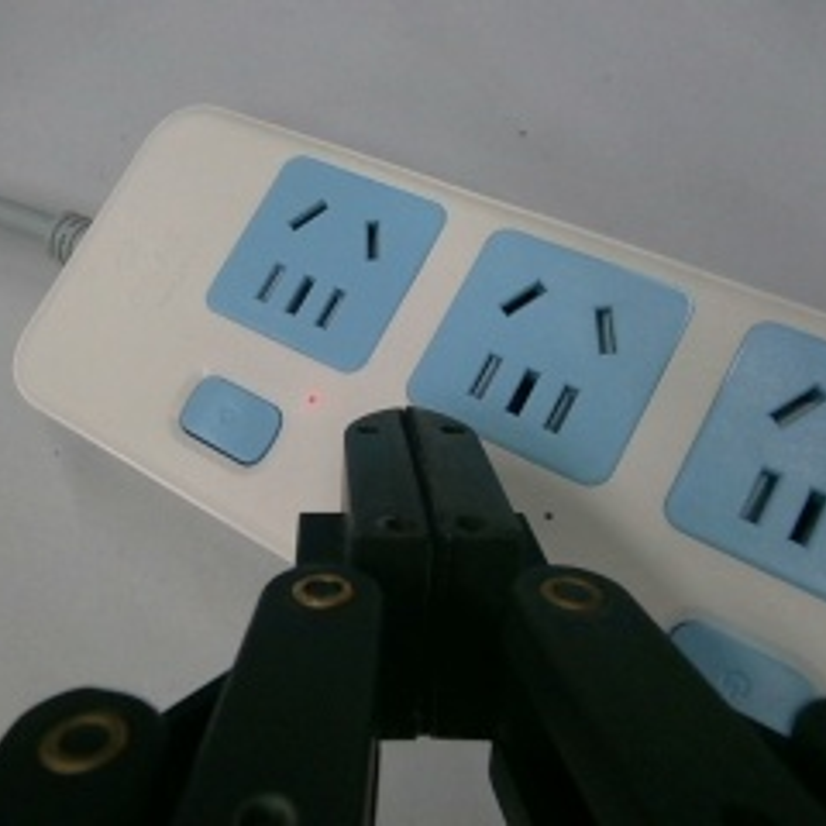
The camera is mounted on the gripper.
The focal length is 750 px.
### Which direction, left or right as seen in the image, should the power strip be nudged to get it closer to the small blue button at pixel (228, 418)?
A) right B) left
B

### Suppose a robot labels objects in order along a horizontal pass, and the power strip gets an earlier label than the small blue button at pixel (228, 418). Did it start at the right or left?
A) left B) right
B

